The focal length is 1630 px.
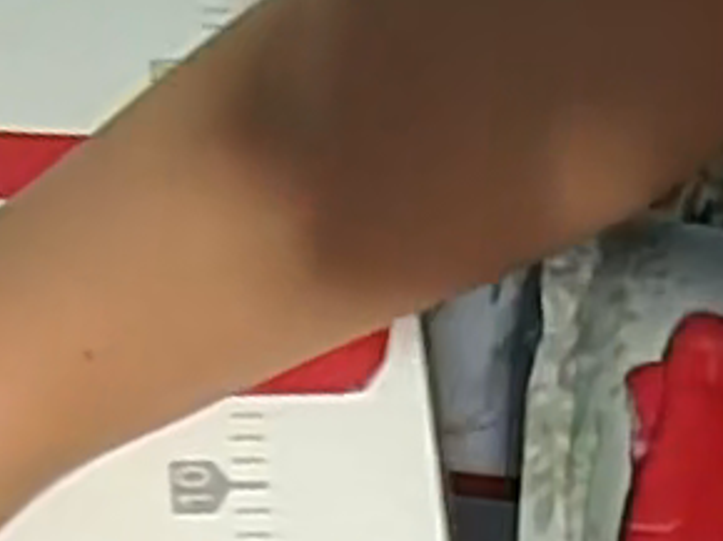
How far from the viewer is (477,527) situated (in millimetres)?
1128

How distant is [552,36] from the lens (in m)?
0.326

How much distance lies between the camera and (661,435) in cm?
60.2

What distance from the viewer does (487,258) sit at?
1.079 ft

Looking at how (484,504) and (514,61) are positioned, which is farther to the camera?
(484,504)

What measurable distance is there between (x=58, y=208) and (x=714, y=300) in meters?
0.381

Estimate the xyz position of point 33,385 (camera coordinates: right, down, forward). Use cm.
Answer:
(-5.5, 1.9, 27.2)

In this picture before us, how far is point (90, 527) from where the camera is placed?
31.1 cm

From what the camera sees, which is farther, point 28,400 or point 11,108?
point 11,108

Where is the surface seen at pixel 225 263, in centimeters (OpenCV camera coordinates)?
(-2.4, -0.1, 28.9)

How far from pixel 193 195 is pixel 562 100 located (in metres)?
0.082

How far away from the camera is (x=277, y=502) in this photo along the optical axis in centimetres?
31.9

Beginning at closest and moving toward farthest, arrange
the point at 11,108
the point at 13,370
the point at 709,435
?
the point at 13,370
the point at 11,108
the point at 709,435

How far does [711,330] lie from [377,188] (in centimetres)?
32.3

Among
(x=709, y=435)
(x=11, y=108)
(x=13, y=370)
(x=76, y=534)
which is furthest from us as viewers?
(x=709, y=435)

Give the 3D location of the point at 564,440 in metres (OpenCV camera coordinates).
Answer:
(0.080, 0.067, 0.657)

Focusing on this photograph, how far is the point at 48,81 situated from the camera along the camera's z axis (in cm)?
36.0

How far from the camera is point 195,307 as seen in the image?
11.26 inches

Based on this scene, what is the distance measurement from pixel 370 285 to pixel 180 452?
0.050m

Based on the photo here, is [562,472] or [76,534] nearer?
[76,534]

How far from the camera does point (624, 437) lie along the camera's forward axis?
24.71 inches
